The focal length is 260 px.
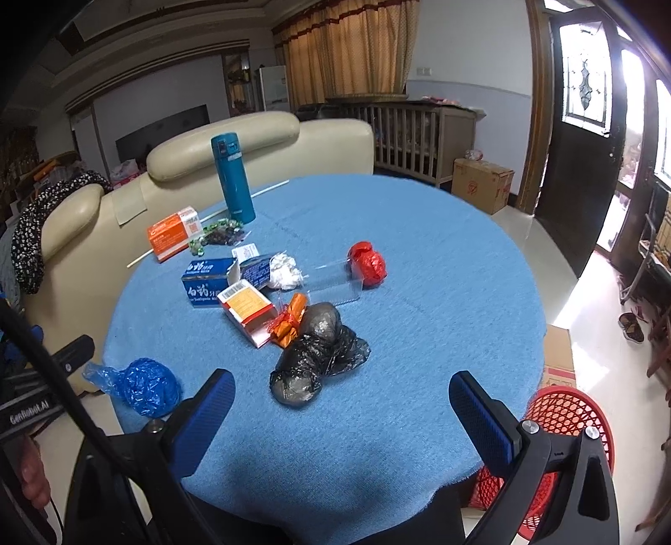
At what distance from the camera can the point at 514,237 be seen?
1596 millimetres

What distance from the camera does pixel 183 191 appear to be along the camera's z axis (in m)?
0.64

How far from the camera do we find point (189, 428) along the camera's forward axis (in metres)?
0.07

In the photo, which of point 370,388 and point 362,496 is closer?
point 362,496

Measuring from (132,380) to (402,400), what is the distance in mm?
293

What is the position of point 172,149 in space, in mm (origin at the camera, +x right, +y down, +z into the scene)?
(-494, -431, 552)

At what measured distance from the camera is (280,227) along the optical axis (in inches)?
21.35

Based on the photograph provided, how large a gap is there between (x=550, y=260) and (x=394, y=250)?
1.71 meters

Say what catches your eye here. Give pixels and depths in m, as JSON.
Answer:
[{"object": "black bag", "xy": [315, 356], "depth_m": 0.247}]

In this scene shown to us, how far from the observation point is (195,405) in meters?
0.07

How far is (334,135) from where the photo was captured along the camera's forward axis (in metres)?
0.86

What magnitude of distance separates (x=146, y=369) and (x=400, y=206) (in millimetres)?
593

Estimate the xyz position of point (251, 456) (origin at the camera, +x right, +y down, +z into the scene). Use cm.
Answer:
(-8.7, 15.9, 20.8)

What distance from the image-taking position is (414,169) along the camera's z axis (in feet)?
6.60

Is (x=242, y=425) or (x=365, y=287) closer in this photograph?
(x=242, y=425)

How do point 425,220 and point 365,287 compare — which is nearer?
point 365,287

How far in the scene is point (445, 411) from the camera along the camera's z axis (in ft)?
0.76

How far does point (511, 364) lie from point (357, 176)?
717mm
